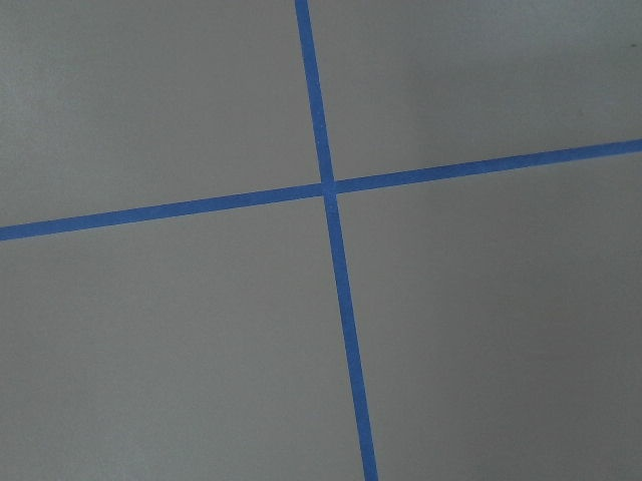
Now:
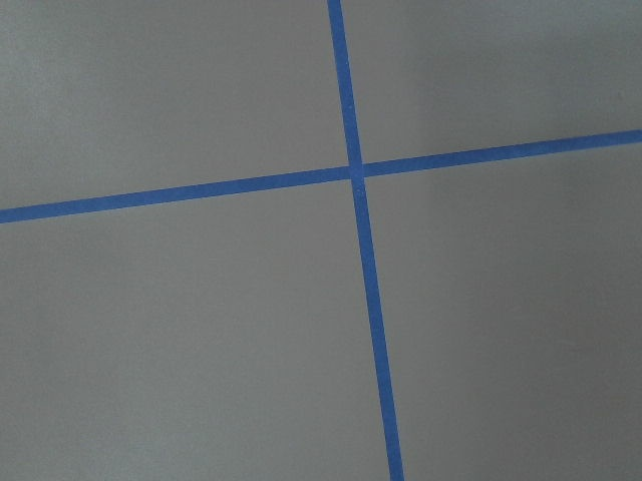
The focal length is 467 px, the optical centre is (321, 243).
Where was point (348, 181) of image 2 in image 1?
[321, 198]
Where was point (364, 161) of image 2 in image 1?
[336, 178]
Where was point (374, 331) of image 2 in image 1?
[348, 343]
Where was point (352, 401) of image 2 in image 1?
[328, 413]
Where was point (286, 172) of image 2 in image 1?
[260, 190]
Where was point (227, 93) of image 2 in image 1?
[201, 114]
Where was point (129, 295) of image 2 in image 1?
[106, 312]
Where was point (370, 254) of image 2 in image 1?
[343, 268]
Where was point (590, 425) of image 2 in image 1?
[559, 431]
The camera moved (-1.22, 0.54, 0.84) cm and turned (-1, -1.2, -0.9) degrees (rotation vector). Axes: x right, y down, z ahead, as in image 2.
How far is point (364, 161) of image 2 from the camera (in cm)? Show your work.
Same point in image 1: (336, 178)
Lens distortion: small
Without the rotation = (336, 178) rotated by (1, 1.2, 0.9) degrees = (347, 170)
Shift in x = 347 - 364 = -17 px
Pixels from centre = 347 - 321 = 26 px
Depth = (focal length * move right - pixels from centre * move ahead) / shift = (467 * (-1.22) - 26 * 0.84) / (-17) = (-569.74 - 21.84) / (-17) = -591.58 / (-17) = 34.8 cm
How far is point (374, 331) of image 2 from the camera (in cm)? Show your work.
Same point in image 1: (348, 343)
Lens distortion: small
Without the rotation = (348, 343) rotated by (1, 1.2, 0.9) degrees = (356, 335)
Shift in x = 356 - 374 = -18 px
Pixels from centre = 356 - 321 = 35 px
Depth = (focal length * move right - pixels from centre * move ahead) / shift = (467 * (-1.22) - 35 * 0.84) / (-18) = (-569.74 - 29.4) / (-18) = -599.14 / (-18) = 33.3 cm
